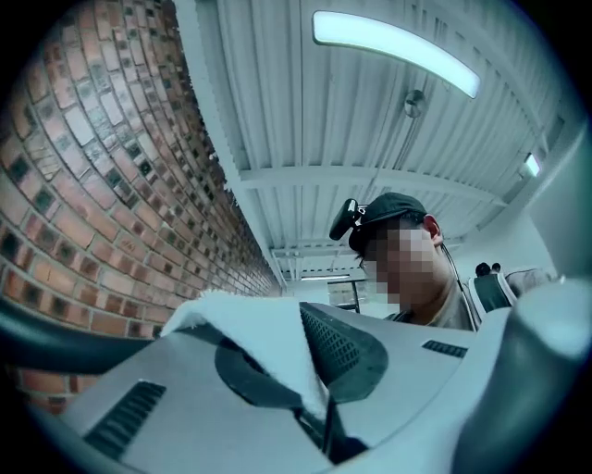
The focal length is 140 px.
Prompt: Depth estimate for the spot at (x=378, y=127), please. In meters, please. No need to be exact. Reply in plain English.
Response: The spot at (x=378, y=127) sits about 1.0 m away.

Prompt: From this vantage point, how far off is the spot at (x=302, y=156) (meters)? No need to be exact. Reply in plain English.
Response: 1.3 m from the camera.

Prompt: Is the spot at (x=244, y=280) at less than 2 m from the camera?
Response: yes

Prompt: The spot at (x=325, y=207) vs the spot at (x=352, y=133), which is nearer the lens? Reply in plain English.
Response: Pretty sure it's the spot at (x=352, y=133).

Prompt: Which is at a greater distance from the camera, the spot at (x=302, y=129) or the spot at (x=283, y=243)? Reply in plain English.
Response: The spot at (x=283, y=243).

